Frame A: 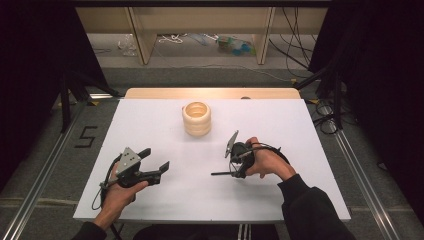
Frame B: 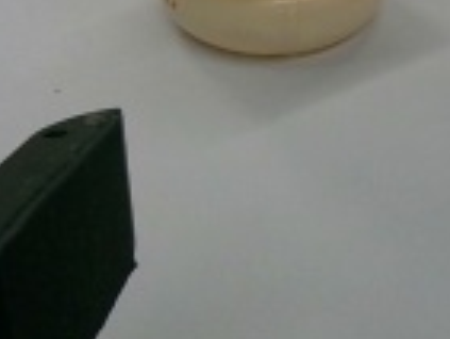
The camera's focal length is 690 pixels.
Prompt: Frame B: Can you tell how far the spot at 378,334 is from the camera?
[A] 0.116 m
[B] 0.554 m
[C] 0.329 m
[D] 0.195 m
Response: D

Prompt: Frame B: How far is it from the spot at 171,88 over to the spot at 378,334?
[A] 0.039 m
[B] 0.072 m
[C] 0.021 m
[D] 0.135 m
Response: D

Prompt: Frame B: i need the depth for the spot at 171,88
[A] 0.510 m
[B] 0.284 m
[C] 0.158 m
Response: B

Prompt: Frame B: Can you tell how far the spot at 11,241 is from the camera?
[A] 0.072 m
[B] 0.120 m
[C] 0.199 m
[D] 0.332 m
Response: A

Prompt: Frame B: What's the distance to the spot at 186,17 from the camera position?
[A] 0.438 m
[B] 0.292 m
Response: B

